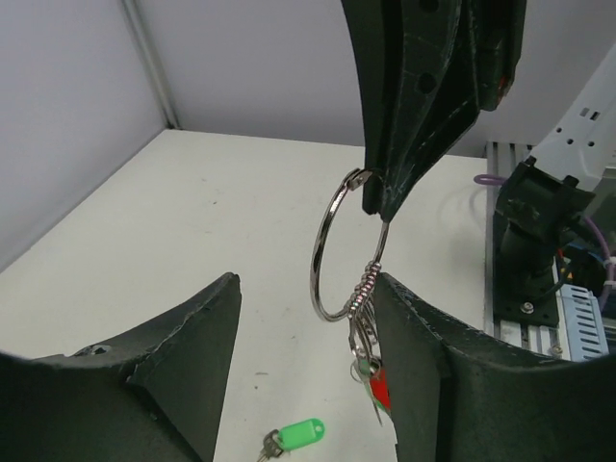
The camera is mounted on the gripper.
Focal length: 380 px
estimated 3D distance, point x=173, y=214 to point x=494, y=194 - 0.537 m.
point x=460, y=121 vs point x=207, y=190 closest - Point x=460, y=121.
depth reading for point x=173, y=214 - 0.650 m.
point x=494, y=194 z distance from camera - 0.609 m.
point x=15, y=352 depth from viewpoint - 0.478 m.
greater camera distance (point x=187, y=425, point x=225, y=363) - Point x=225, y=363.
